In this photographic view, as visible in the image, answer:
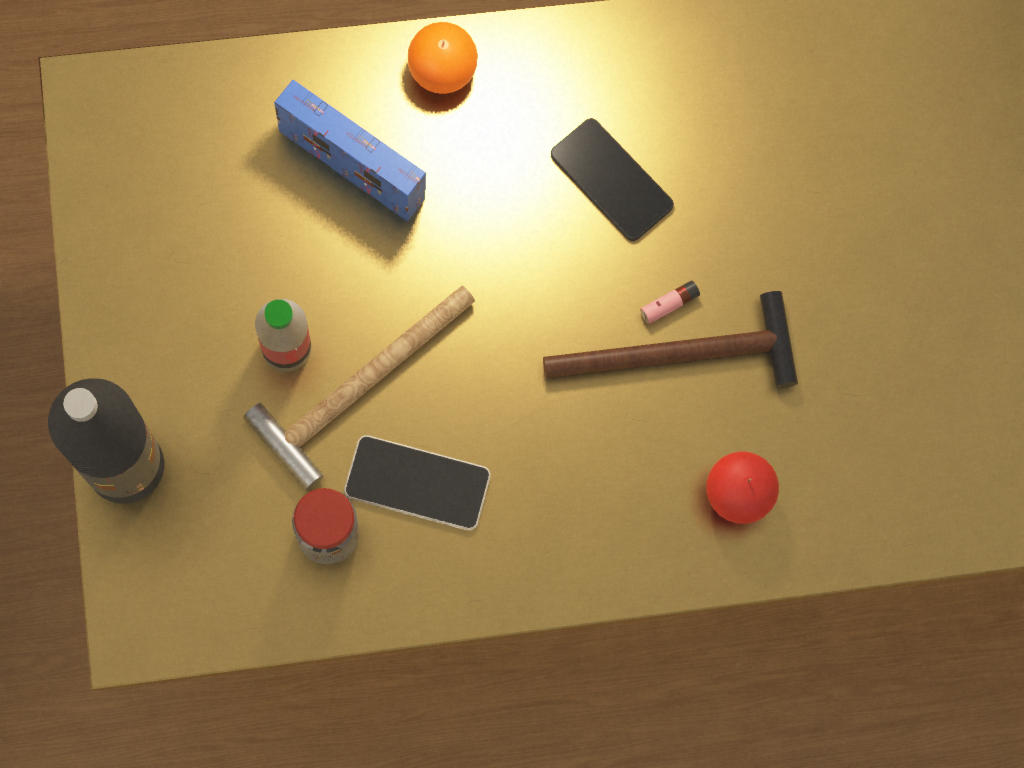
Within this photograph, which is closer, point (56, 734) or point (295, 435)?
point (295, 435)

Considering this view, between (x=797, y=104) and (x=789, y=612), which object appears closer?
(x=797, y=104)

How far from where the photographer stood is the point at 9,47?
290.3cm

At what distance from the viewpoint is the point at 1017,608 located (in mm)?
2785

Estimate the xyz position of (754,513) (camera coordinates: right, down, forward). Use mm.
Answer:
(269, 144, 2097)

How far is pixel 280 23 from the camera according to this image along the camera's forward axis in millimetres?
2938

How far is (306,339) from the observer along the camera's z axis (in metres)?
2.100

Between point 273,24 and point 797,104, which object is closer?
point 797,104

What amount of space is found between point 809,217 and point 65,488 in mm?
1175

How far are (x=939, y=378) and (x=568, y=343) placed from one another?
436 mm

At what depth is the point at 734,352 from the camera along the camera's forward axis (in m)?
2.180

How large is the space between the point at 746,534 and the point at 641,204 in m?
0.407

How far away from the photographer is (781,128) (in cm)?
227.0

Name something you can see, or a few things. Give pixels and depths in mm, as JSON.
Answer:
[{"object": "jar", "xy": [325, 526], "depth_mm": 2012}, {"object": "bottle", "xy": [106, 440], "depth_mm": 1876}]

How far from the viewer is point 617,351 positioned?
85.35 inches

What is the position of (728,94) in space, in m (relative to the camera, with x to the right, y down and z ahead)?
(0.261, -0.349, 2.276)

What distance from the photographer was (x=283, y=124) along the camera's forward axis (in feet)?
7.207

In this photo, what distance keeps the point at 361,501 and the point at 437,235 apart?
329 mm
